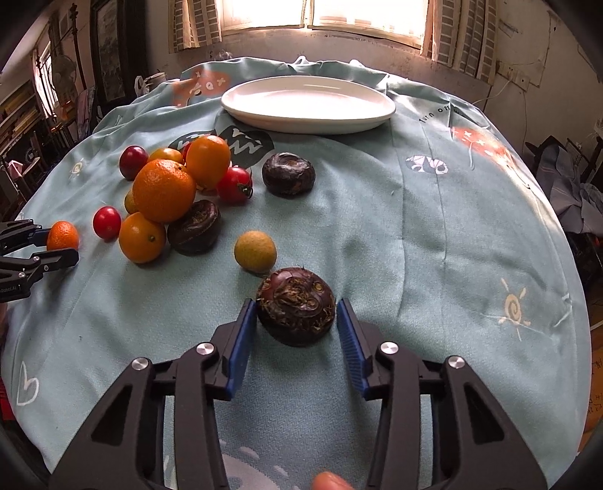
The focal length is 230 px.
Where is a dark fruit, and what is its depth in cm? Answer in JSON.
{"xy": [296, 303], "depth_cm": 11.0}
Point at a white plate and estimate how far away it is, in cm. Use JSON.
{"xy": [300, 104], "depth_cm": 31.4}
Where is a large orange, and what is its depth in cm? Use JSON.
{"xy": [208, 155], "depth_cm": 14.5}
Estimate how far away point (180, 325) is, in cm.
12.1
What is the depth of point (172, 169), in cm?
12.7
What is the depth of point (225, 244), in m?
0.161
